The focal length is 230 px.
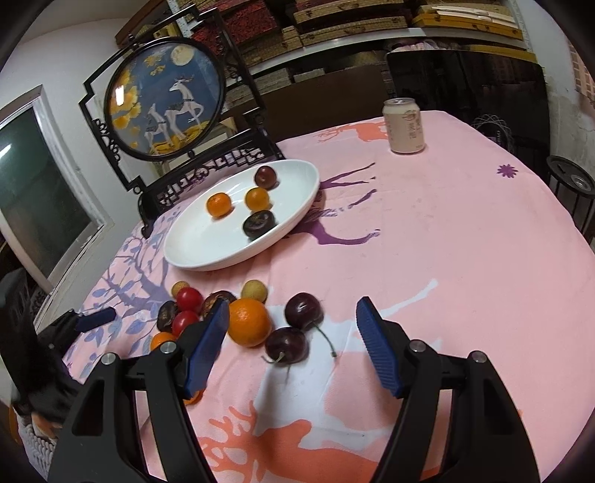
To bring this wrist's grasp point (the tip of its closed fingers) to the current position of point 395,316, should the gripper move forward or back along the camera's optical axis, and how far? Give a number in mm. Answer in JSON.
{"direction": "forward", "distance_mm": 26}

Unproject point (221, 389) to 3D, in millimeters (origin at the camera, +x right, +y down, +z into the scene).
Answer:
(-61, 121, 155)

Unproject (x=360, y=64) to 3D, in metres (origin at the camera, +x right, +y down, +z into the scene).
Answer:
(0.328, -0.889, 0.847)

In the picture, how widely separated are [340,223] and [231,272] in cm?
14.0

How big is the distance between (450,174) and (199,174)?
20.40 inches

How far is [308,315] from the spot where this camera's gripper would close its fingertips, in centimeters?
4.3

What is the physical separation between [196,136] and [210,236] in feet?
0.915

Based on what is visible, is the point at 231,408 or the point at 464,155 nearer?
the point at 231,408

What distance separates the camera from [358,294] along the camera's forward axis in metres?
0.184

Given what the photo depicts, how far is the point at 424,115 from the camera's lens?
0.444m

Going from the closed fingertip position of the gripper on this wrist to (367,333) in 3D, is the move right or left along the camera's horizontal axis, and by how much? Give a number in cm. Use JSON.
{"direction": "right", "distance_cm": 3.4}

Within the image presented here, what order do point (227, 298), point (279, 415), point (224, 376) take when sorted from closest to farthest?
point (279, 415) → point (224, 376) → point (227, 298)

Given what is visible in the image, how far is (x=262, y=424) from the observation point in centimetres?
12.4

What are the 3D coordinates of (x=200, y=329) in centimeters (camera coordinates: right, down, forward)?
(-4.0, 3.7, 8.8)

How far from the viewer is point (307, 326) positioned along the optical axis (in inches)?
7.02

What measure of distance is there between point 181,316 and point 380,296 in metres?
0.188

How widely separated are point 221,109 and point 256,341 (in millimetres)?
482

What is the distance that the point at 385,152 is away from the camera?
35.7 cm

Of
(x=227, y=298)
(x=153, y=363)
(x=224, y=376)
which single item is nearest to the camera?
(x=153, y=363)

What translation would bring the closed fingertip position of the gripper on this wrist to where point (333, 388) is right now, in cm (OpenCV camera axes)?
(2.5, 6.3, 0.4)

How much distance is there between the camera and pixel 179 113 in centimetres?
40.8

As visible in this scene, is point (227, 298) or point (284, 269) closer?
point (227, 298)

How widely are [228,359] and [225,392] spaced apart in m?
0.032

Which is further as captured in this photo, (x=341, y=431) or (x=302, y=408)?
(x=302, y=408)

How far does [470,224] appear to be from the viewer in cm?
18.1

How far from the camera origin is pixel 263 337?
0.167 m

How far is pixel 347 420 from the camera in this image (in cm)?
11.2
